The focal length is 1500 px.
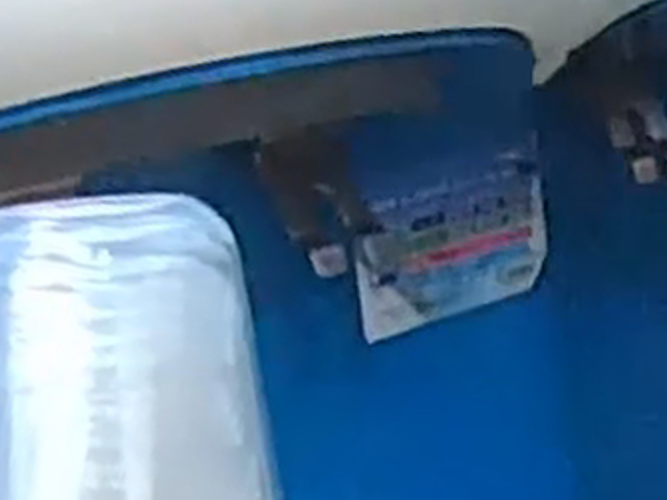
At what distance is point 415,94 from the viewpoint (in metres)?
0.61

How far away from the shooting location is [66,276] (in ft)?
1.15

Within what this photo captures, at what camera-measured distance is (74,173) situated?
20.35 inches

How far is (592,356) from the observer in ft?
2.24

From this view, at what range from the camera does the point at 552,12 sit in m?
0.55

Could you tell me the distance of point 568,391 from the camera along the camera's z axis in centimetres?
68.1

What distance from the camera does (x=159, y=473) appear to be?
35.4cm

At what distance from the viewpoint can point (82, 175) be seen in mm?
521

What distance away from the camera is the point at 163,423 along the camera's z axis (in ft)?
1.16
